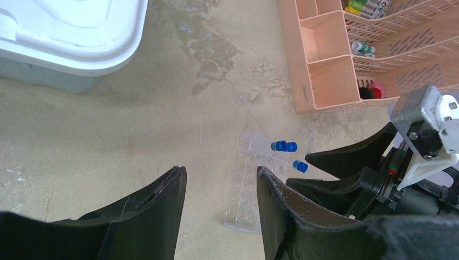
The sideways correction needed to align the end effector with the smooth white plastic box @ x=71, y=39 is 77 mm left.
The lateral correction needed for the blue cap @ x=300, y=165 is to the right.
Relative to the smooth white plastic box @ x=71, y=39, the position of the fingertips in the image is lower.
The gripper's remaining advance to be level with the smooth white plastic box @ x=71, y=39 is 35 mm.
